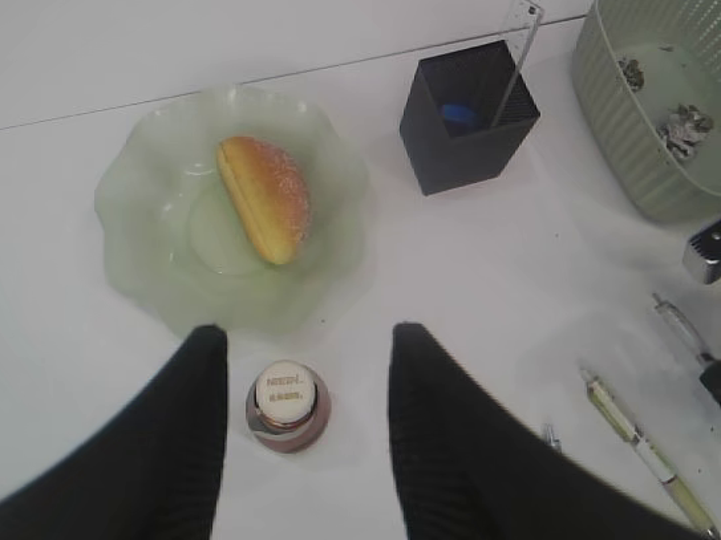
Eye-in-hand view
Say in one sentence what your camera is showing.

A white table seen from above holds a pale green wavy-edged dish with a bread roll in it, a small capped jar, a black box, a green basket and some pens, with two dark gripper fingers in front.

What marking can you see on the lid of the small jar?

Raised or printed lettering

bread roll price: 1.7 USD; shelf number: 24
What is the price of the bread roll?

1.7 USD

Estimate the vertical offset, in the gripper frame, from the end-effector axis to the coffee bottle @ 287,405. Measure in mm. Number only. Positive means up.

-155

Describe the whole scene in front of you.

You are looking down at a white tabletop with your two dark gripper fingers at the bottom of the view. A pale green dish with a bread roll sits at the upper left, with a small brown jar with a light lid below it. A black open-topped box stands near the top, and a green container and several pen-like items are on the right.

